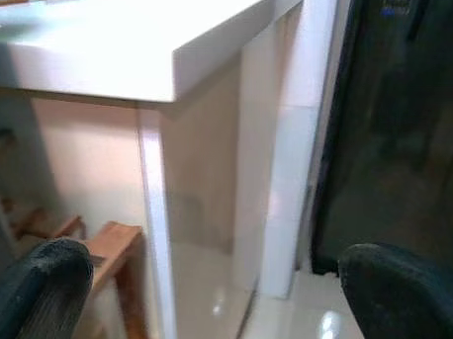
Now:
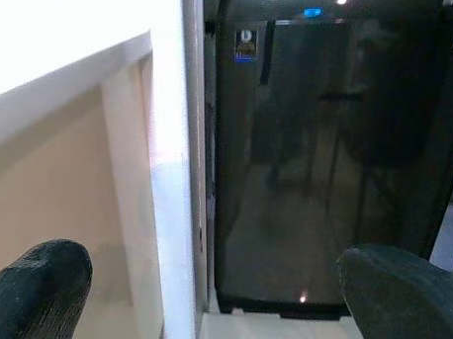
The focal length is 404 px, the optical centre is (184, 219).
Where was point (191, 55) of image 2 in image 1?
[339, 9]
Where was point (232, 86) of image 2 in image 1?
[372, 45]
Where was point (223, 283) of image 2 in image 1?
[320, 245]
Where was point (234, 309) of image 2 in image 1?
[328, 272]
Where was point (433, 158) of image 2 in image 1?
out of view
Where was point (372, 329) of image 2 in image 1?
on the gripper
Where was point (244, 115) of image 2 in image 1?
[378, 76]
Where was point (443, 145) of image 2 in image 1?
out of view
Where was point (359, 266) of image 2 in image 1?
on the gripper
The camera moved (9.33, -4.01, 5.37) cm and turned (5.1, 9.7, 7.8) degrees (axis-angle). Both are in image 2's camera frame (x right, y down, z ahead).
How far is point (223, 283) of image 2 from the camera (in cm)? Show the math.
In image 1: (320, 245)
Lens distortion: small
With the camera's turn undone = (320, 245) rotated by (-5.1, -9.7, -7.8) degrees = (253, 266)
Disparity in x = 253 - 223 = 30 px
Pixels from centre = 253 - 184 = 69 px
Depth = (focal length * move right - pixels from centre * move ahead) / disparity = (404 * 9.33 - 69 * 5.37) / 30 = (3769.32 - 370.53) / 30 = 3398.79 / 30 = 113.3 cm
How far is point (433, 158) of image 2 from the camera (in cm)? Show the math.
In image 1: out of view, so can't triangulate
Depth by eye: about 89.3 cm
